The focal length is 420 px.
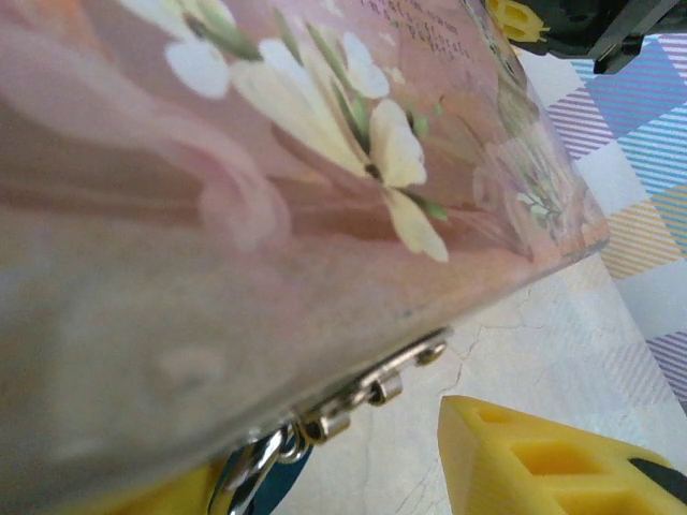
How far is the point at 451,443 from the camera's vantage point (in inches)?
3.35

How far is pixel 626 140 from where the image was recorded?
1.814 feet

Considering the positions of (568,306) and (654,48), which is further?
(654,48)

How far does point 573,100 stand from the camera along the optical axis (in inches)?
22.94

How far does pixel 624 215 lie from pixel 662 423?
0.914 ft

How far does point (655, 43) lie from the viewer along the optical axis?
52.2cm

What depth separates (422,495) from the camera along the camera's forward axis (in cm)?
14.7

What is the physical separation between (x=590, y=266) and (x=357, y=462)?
44.5cm

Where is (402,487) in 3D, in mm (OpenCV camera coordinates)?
(22, 78, 142)

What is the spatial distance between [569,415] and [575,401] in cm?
2.3

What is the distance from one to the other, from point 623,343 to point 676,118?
303 millimetres

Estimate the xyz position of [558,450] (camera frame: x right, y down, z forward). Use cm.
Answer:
(3.7, 3.2, 7.0)

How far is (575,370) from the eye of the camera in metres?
0.303

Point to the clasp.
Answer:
(377, 386)

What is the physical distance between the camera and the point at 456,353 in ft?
0.659

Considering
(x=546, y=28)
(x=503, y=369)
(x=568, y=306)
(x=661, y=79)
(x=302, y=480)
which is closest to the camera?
(x=302, y=480)

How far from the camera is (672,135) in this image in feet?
1.719

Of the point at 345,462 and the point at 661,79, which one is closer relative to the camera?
the point at 345,462
